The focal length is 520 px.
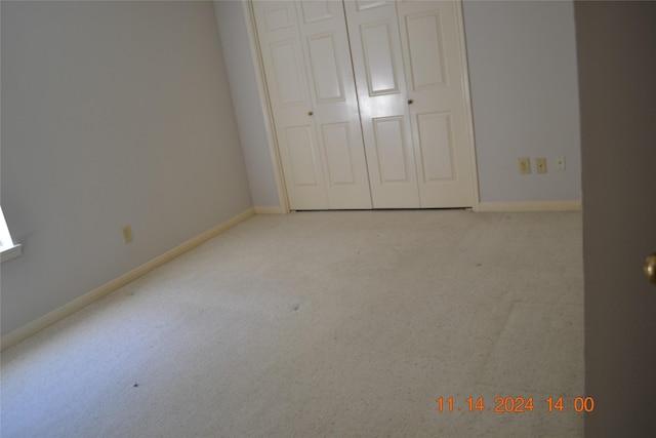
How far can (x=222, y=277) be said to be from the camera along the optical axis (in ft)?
10.5

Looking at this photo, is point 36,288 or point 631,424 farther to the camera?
point 36,288

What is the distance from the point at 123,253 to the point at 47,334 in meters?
0.75

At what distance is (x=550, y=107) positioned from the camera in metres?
3.37

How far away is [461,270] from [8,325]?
237 cm

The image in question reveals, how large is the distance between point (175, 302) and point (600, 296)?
2492 mm

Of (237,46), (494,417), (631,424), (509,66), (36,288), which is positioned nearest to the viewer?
(631,424)

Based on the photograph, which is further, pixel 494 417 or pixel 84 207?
pixel 84 207

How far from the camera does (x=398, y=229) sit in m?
3.66

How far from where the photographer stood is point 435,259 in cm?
298

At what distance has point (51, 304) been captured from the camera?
287 centimetres

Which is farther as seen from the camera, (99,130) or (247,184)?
(247,184)

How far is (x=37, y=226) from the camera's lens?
282cm

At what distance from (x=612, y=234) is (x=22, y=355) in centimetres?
268

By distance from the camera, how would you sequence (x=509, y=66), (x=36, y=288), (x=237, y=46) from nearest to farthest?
(x=36, y=288)
(x=509, y=66)
(x=237, y=46)

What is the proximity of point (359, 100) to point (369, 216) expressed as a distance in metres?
0.91

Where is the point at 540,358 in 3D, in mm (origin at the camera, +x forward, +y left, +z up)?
(1850, -762, -499)

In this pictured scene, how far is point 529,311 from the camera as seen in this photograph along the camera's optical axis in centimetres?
221

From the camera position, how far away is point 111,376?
2191 millimetres

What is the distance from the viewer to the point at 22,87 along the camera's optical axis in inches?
109

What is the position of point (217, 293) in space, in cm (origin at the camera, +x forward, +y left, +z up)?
(295, 63, -43)

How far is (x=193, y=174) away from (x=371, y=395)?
8.75ft

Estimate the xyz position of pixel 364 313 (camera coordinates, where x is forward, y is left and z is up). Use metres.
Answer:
(2.42, -0.17, -0.44)
